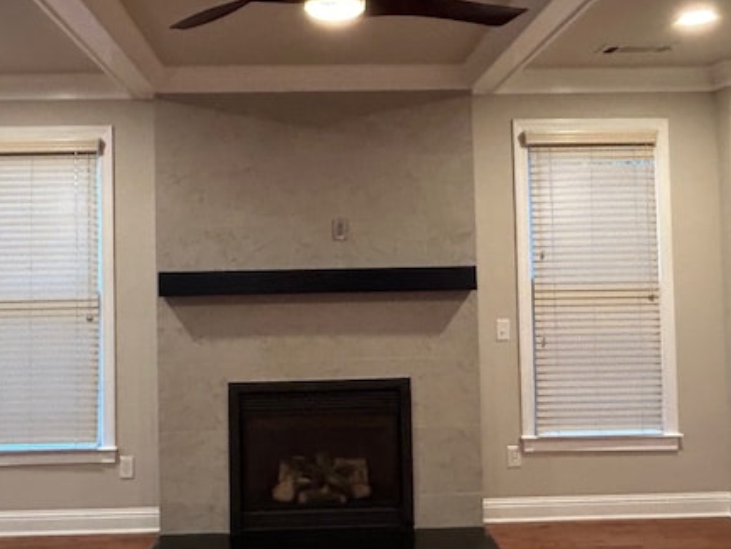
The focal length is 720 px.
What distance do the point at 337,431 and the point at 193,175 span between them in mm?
1678

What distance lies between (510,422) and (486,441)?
17cm

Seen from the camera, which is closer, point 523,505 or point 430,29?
point 430,29

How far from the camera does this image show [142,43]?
331 centimetres

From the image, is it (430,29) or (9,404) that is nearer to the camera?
(430,29)

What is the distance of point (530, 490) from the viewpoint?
4231 millimetres

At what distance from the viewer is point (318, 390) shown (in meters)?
4.06

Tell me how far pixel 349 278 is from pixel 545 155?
1.36 meters

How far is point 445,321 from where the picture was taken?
4114 mm

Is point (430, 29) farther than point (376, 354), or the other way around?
point (376, 354)

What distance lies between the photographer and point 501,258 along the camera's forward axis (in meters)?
4.21

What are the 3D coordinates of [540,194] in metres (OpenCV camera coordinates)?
(1.01, -0.47, 4.19)

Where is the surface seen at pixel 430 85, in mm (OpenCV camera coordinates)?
(365, -1063, 4003)

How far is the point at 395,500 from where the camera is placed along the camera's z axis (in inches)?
163

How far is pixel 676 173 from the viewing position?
4.24m

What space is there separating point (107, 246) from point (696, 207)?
341 cm

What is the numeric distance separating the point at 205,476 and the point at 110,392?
717mm

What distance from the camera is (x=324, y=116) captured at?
13.3 ft

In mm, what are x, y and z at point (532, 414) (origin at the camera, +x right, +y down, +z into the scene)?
(953, 798, 4207)

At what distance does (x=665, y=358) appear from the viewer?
424 cm

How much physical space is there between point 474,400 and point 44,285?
8.29 feet
